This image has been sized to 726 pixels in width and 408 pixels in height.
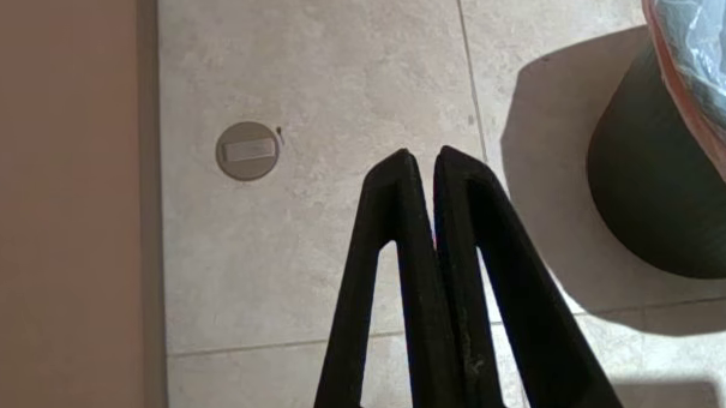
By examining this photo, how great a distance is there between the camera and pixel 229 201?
70.7 centimetres

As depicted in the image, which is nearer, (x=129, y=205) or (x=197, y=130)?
(x=129, y=205)

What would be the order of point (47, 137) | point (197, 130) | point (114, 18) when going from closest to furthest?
point (47, 137) < point (114, 18) < point (197, 130)

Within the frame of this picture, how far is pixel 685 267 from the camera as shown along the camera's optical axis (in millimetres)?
667

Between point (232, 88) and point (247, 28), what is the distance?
7.0 cm

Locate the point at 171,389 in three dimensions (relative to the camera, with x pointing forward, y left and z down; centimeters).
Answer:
(64.0, 15.9, 15.3)

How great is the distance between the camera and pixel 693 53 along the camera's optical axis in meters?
0.442

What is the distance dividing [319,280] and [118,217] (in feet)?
0.628

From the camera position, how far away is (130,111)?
0.634 meters

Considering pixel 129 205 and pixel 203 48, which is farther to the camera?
pixel 203 48

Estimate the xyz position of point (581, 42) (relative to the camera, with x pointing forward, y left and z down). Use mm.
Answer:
(792, -221, -164)

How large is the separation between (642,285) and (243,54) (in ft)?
1.425

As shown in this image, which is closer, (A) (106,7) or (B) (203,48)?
(A) (106,7)

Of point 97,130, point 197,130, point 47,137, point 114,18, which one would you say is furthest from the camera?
point 197,130

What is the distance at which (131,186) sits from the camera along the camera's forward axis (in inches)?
24.22

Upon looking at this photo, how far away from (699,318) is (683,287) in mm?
30

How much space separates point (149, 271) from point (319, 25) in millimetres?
311

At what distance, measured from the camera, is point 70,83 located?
19.87 inches

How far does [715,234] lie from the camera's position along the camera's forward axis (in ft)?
1.889

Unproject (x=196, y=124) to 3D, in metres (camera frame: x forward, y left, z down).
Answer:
(0.735, 0.158, -0.075)

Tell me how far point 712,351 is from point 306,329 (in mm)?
352

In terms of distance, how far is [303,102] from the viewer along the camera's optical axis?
29.59 inches

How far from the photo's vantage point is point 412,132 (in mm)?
748
